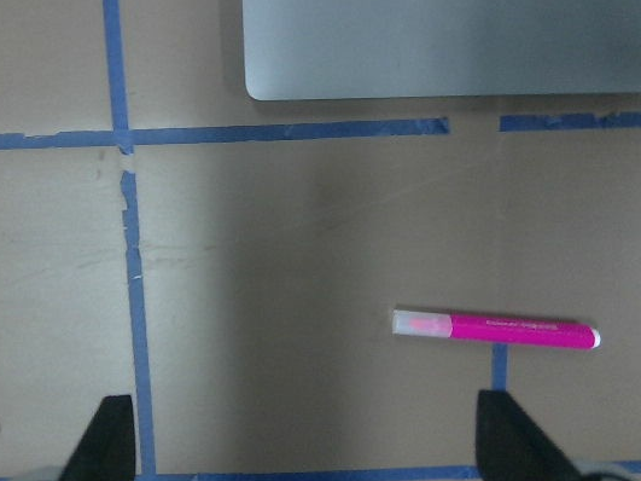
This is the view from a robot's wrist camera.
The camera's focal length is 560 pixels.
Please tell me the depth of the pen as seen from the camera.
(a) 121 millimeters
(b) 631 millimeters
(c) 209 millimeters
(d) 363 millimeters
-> d
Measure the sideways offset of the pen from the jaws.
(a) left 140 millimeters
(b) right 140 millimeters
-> b
